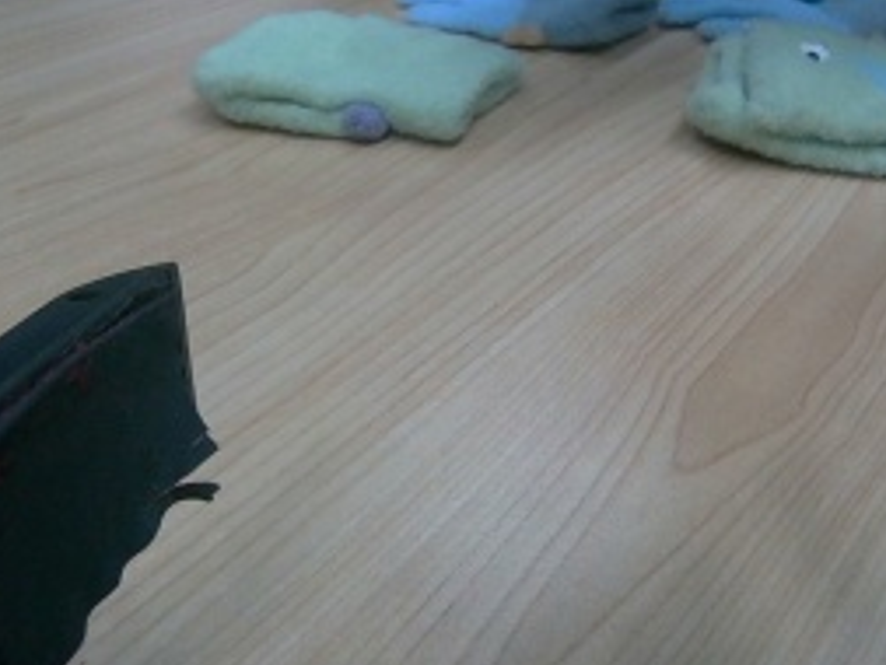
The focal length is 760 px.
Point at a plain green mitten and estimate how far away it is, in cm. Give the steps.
Pixel: (337, 75)
Endpoints: (198, 63), (512, 89)
Span in the image = sqrt((512 - 198)^2 + (89 - 63)^2) = 315 px
True span ≈ 11.6 cm
Depth = focal length * true span / span in the image = 760 * 11.6 / 315 = 28.0 cm
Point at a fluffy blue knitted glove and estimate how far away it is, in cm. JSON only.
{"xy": [523, 5], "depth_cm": 35.1}
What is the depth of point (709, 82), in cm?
26.0
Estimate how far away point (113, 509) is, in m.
0.07
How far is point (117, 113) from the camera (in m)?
0.30
